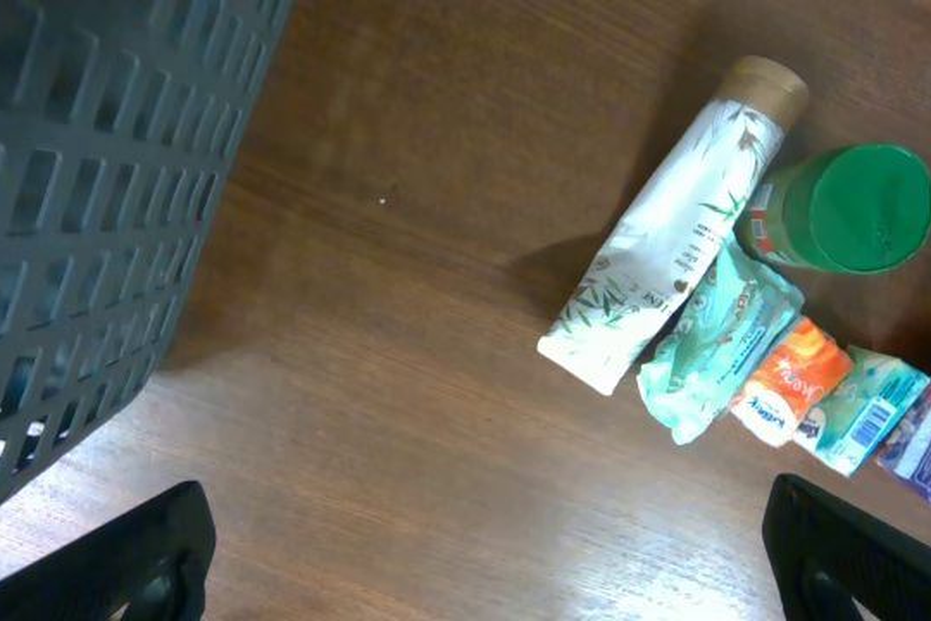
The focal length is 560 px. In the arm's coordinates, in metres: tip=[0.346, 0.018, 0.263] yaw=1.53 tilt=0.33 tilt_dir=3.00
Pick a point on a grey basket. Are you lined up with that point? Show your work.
Grey basket: at (99, 92)
Where the gripper would land: (476, 311)
Error right in the picture ≈ -0.120 m
Error up in the picture ≈ 0.090 m
Picture right, in the arm's axes = (cos(yaw), sin(yaw)) = (cos(1.53), sin(1.53)) = (0.041, 0.999)
Picture up, in the arm's axes = (-sin(yaw), cos(yaw)) = (-0.999, 0.041)
Move = error right × picture right + error up × picture up = -0.120 × (0.041, 0.999) + 0.090 × (-0.999, 0.041) = (-0.095, -0.116) m
Target = tip + move = (0.346, 0.018) + (-0.095, -0.116) = (0.251, -0.098) m
Distance to move = √((-0.095)² + (-0.116)²) = 0.150 m
Lined up (within 0.02 m)? 0.150 ≥ 0.02, so no
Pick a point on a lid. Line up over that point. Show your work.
Lid: at (873, 206)
Where the gripper would land: (476, 311)
Error right in the picture ≈ 0.200 m
Error up in the picture ≈ 0.065 m
Picture right, in the arm's axes = (cos(yaw), sin(yaw)) = (cos(1.53), sin(1.53)) = (0.041, 0.999)
Picture up, in the arm's axes = (-sin(yaw), cos(yaw)) = (-0.999, 0.041)
Move = error right × picture right + error up × picture up = 0.200 × (0.041, 0.999) + 0.065 × (-0.999, 0.041) = (-0.057, 0.202) m
Target = tip + move = (0.346, 0.018) + (-0.057, 0.202) = (0.289, 0.220) m
Distance to move = √((-0.057)² + 0.202²) = 0.210 m
Lined up to begin with (within 0.02 m)? 0.210 ≥ 0.02, so no
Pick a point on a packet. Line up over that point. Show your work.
Packet: at (745, 302)
Where the gripper would land: (476, 311)
Error right in the picture ≈ 0.159 m
Error up in the picture ≈ 0.010 m
Picture right, in the arm's axes = (cos(yaw), sin(yaw)) = (cos(1.53), sin(1.53)) = (0.041, 0.999)
Picture up, in the arm's axes = (-sin(yaw), cos(yaw)) = (-0.999, 0.041)
Move = error right × picture right + error up × picture up = 0.159 × (0.041, 0.999) + 0.010 × (-0.999, 0.041) = (-0.003, 0.159) m
Target = tip + move = (0.346, 0.018) + (-0.003, 0.159) = (0.343, 0.177) m
Distance to move = √((-0.003)² + 0.159²) = 0.159 m
Lined up to begin with (within 0.02 m)? 0.159 ≥ 0.02, so no
